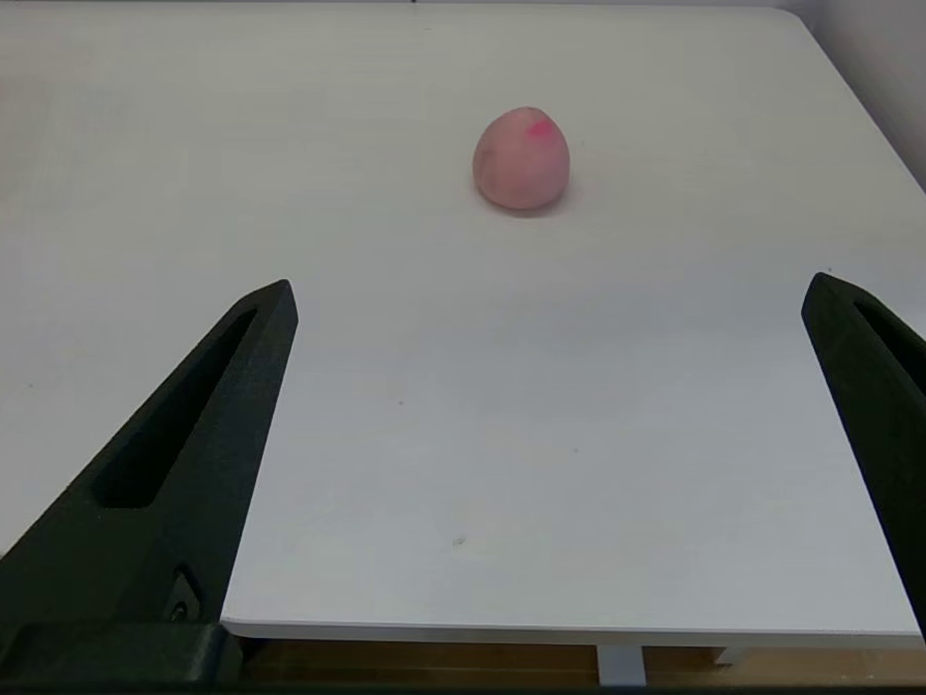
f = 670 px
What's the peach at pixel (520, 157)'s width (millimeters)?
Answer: 59
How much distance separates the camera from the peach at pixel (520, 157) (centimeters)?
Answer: 38.9
